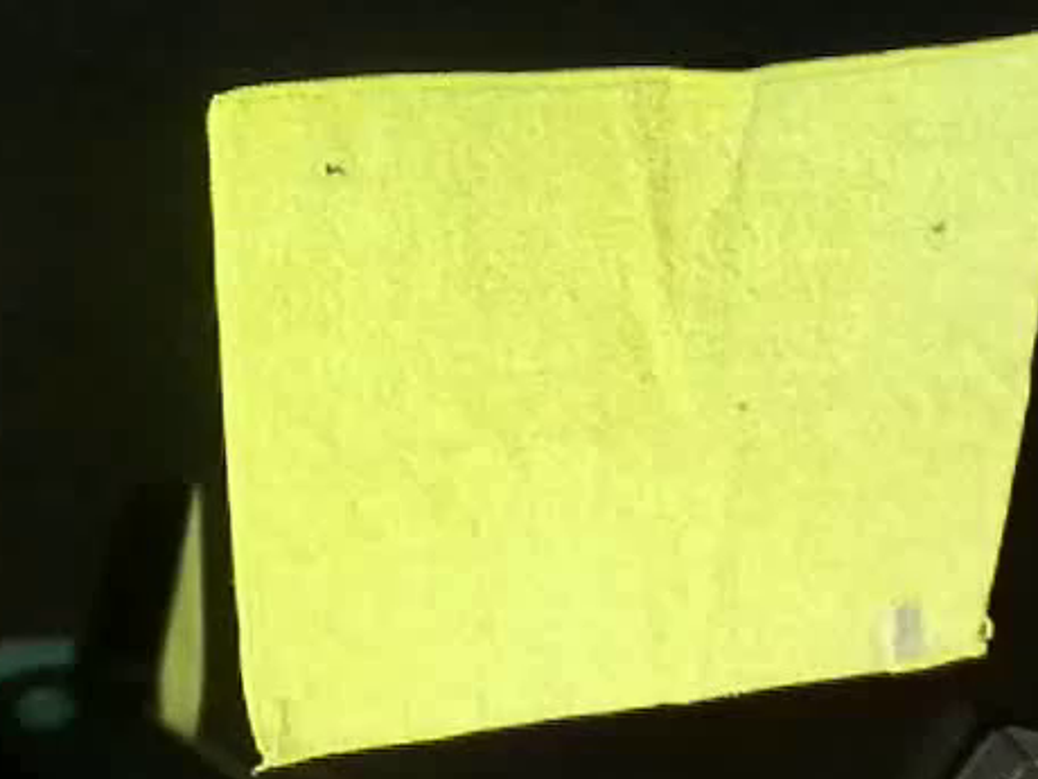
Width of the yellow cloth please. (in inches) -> 14.3 inches
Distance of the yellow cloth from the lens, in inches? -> 27.5 inches
